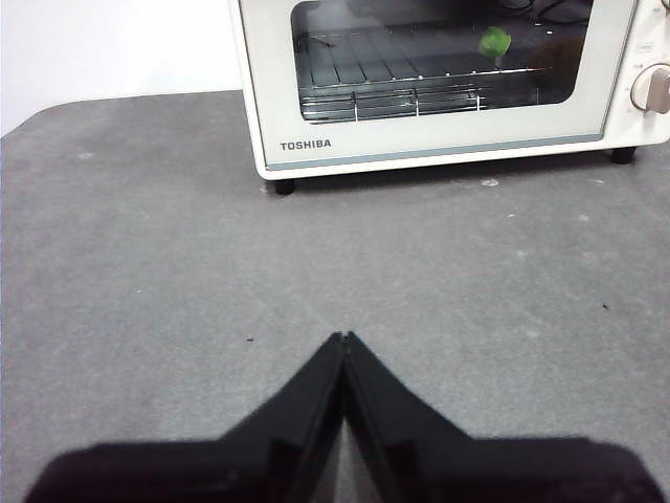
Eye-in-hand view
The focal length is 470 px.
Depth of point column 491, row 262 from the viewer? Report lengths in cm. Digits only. 33.6
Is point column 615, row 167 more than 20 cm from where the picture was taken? yep
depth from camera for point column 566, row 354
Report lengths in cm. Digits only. 26.5
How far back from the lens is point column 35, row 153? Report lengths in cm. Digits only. 54.9
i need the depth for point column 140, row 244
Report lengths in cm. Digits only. 38.0
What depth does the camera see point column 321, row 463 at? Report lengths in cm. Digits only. 9.1
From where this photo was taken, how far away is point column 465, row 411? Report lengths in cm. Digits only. 23.9
